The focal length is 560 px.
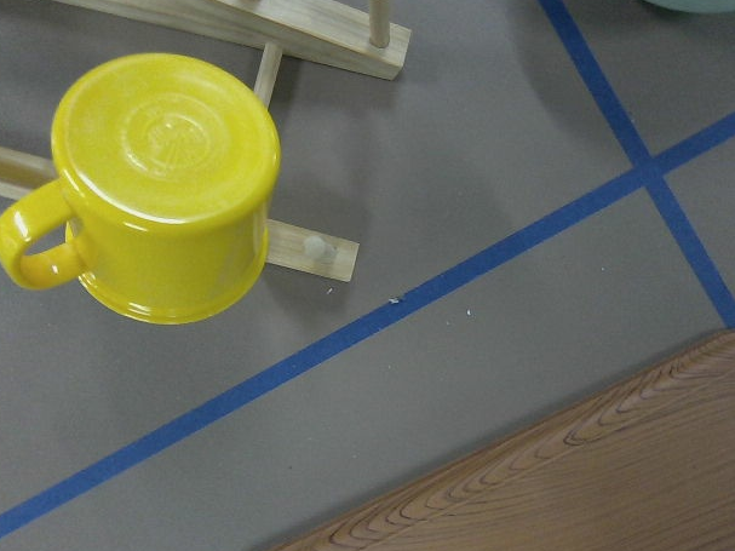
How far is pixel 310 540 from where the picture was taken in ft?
0.841

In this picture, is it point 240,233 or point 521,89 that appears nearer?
point 240,233

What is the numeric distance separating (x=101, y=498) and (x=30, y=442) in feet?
0.143

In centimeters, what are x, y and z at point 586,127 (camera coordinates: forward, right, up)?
(26.9, 10.5, 7.1)

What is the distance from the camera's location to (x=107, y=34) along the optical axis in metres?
0.275

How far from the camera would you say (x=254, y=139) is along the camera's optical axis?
0.175 m

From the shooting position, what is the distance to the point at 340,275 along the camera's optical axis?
0.253m

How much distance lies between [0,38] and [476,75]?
23.5 cm

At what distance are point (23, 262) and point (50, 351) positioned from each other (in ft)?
0.364

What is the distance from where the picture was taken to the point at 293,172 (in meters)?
0.271

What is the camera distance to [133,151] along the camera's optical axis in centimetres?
16.3

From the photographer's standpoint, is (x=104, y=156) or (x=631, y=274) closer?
(x=104, y=156)

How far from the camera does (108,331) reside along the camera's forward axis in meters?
0.271

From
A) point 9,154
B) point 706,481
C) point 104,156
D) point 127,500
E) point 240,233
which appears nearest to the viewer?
point 104,156

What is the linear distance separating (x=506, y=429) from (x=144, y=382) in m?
0.173

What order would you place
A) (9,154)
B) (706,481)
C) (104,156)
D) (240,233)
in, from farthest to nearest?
(706,481)
(9,154)
(240,233)
(104,156)

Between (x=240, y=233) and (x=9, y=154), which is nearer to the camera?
(x=240, y=233)

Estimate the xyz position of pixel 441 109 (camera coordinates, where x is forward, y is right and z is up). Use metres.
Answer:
(0.271, 0.036, 0.080)

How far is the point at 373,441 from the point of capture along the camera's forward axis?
265 millimetres

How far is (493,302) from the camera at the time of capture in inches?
10.50

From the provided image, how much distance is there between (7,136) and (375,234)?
0.611ft

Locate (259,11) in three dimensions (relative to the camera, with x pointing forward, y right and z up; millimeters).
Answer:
(239, -46, 112)

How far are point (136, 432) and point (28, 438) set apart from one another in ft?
0.173
